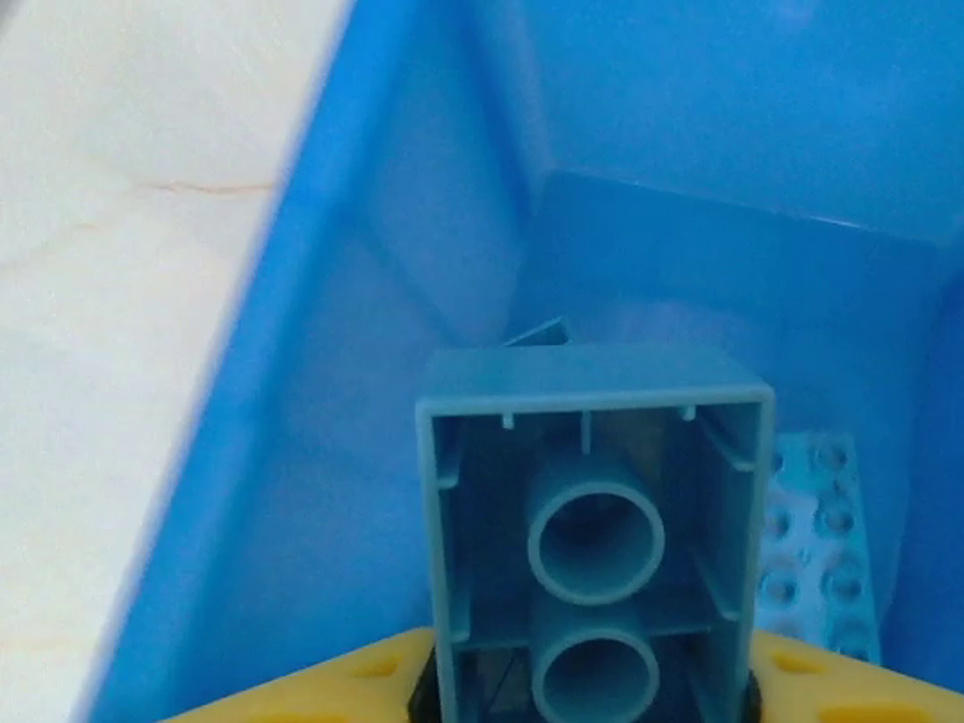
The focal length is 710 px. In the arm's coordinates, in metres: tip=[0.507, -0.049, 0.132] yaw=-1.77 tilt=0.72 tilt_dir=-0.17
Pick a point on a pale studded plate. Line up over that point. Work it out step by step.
Pale studded plate: pixel (817, 549)
Where the gripper would land: (586, 665)
Offset right in the picture ~ 0.055 m
Offset up in the picture ~ 0.019 m
Picture right, in the arm's axes = (cos(yaw), sin(yaw)) = (cos(-1.77), sin(-1.77)) = (-0.198, -0.980)
Picture up, in the arm's axes = (-sin(yaw), cos(yaw)) = (0.980, -0.198)
Move = offset right * picture right + offset up * picture up = 0.055 * (-0.198, -0.980) + 0.019 * (0.980, -0.198) = (0.008, -0.058) m
New position = tip + move = (0.507, -0.049) + (0.008, -0.058) = (0.515, -0.107) m
Length of the move = sqrt(0.008**2 + (-0.058)**2) = 0.059 m
Lined up before moving (within 0.02 m)? 0.059 >= 0.02, so no
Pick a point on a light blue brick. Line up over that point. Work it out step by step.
Light blue brick: pixel (592, 565)
Where the gripper would land: (586, 665)
Offset right in the picture ~ 0.002 m
Offset up in the picture ~ 0.012 m
Picture right, in the arm's axes = (cos(yaw), sin(yaw)) = (cos(-1.77), sin(-1.77)) = (-0.198, -0.980)
Picture up, in the arm's axes = (-sin(yaw), cos(yaw)) = (0.980, -0.198)
Move = offset right * picture right + offset up * picture up = 0.002 * (-0.198, -0.980) + 0.012 * (0.980, -0.198) = (0.011, -0.004) m
New position = tip + move = (0.507, -0.049) + (0.011, -0.004) = (0.518, -0.053) m
Length of the move = sqrt(0.011**2 + (-0.004)**2) = 0.012 m
Lined up before moving (within 0.02 m)? 0.012 < 0.02, so yes
